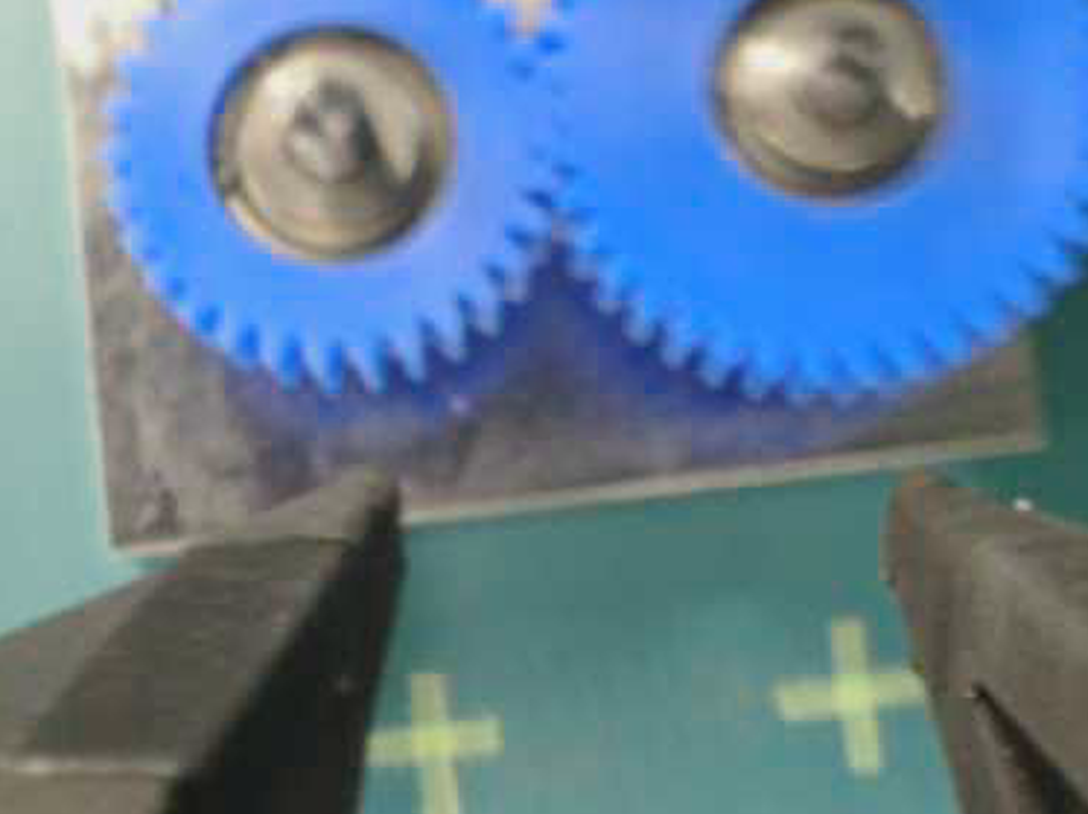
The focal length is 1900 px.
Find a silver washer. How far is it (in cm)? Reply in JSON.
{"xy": [826, 77], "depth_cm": 27.6}
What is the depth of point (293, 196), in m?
0.27
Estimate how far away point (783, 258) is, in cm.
27.6
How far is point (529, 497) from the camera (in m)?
0.32
